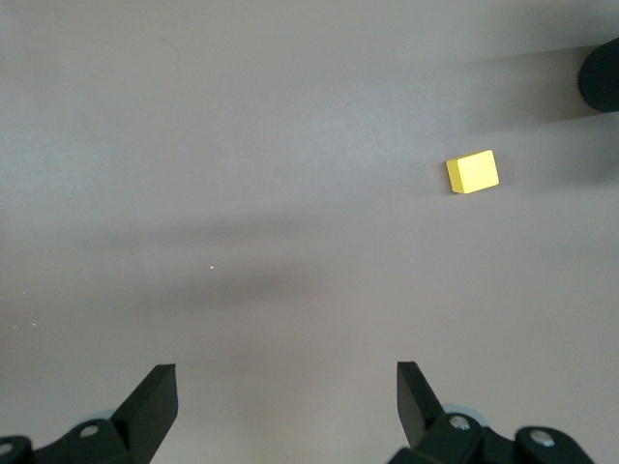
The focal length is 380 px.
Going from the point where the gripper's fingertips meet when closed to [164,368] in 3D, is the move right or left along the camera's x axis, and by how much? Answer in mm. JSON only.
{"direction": "left", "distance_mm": 54}

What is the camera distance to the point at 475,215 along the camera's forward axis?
1.865 ft

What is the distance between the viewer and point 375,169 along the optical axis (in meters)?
0.56

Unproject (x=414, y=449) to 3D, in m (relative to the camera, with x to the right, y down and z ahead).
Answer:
(0.025, 0.053, 0.091)

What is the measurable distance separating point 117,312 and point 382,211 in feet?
1.49

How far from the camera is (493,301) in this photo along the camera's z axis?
1.926ft

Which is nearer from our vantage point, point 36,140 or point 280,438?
point 36,140

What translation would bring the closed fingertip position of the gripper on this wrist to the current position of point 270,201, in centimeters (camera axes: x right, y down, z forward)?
(-5.3, -10.8, 40.8)

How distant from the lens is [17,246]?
1.940 ft

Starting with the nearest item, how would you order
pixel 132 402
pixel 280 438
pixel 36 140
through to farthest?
pixel 132 402 → pixel 36 140 → pixel 280 438

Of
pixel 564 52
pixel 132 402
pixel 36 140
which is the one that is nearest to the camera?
pixel 132 402

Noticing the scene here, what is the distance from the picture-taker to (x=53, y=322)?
0.61 m

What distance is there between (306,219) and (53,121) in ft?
1.35

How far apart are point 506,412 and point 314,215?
45.6 cm

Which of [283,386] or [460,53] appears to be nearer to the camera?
[460,53]

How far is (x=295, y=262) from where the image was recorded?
58.5cm

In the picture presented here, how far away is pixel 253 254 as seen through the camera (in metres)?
0.58

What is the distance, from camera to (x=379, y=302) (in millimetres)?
591

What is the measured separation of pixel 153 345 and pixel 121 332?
0.06 meters

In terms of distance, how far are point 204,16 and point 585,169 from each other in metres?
0.60

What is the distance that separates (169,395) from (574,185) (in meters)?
0.63

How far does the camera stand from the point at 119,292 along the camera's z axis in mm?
599

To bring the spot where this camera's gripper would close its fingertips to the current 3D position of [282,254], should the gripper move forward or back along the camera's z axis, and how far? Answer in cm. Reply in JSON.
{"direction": "forward", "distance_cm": 42.0}

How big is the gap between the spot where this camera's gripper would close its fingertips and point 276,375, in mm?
485

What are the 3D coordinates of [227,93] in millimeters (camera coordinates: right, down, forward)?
(-124, -207, 550)

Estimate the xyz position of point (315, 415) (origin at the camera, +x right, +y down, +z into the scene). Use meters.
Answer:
(0.006, 0.304, 0.623)

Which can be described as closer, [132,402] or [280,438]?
[132,402]
